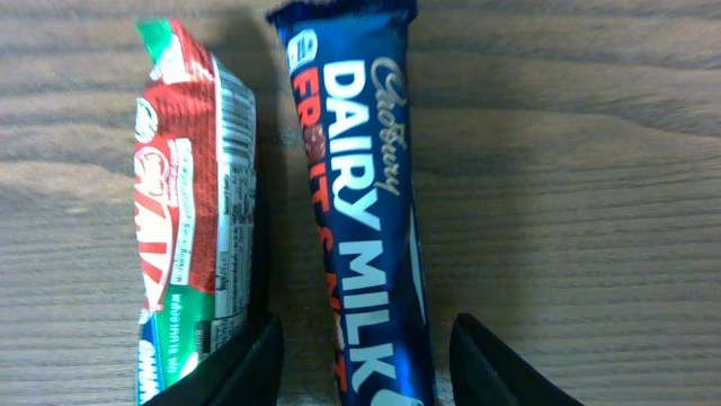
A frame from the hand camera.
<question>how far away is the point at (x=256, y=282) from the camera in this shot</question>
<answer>Depth: 9.8 cm.</answer>
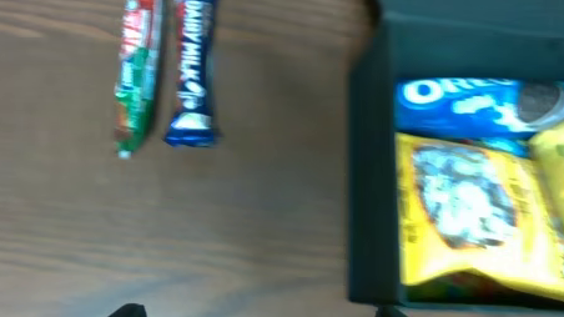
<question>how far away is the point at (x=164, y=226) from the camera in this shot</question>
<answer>Depth: 28.6 cm.</answer>
